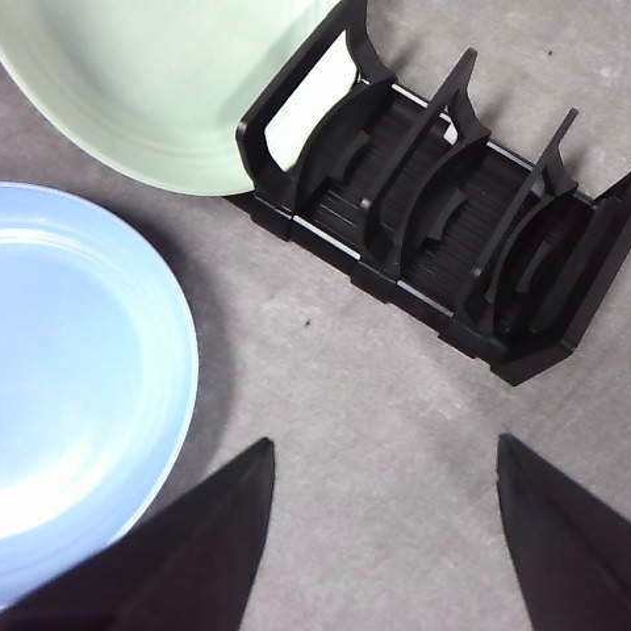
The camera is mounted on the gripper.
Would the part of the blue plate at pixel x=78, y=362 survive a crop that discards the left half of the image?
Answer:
no
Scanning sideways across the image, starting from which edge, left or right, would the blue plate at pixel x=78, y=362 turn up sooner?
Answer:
left
